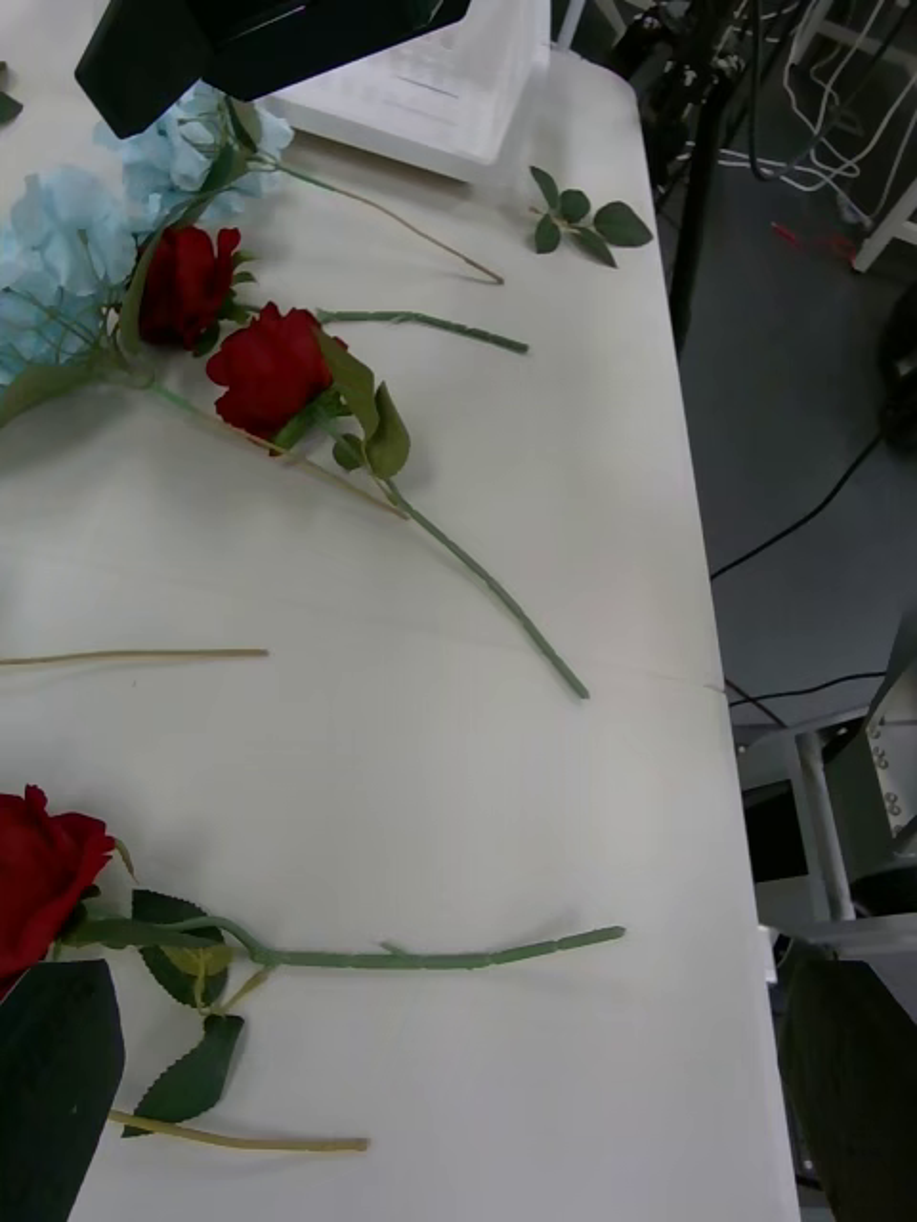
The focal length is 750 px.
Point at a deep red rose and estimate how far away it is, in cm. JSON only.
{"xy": [186, 287], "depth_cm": 46.7}
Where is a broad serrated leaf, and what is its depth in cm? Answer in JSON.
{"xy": [199, 1079], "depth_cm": 29.2}
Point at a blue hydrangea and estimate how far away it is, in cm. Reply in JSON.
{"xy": [163, 167], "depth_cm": 40.5}
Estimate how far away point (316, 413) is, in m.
0.474
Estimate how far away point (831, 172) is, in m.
2.814
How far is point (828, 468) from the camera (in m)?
1.907
